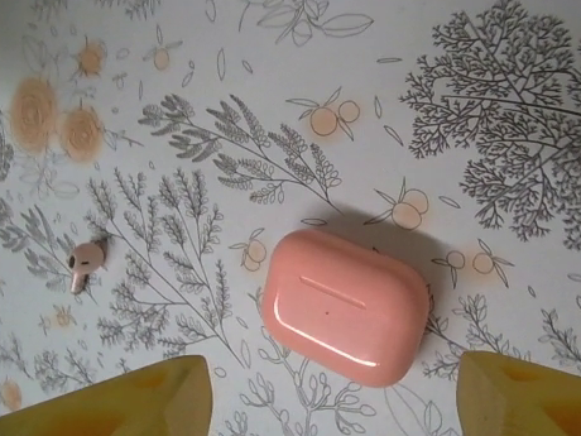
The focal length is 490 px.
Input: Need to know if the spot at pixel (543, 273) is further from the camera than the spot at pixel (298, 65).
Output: No.
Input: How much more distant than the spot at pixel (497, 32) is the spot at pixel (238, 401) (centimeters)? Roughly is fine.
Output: 7
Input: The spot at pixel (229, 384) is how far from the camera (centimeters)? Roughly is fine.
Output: 22
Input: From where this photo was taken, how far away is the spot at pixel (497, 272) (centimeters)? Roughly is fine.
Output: 16
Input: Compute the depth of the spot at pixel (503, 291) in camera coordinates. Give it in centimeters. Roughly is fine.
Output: 16
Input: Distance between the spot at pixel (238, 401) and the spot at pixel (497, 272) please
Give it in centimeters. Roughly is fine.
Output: 12
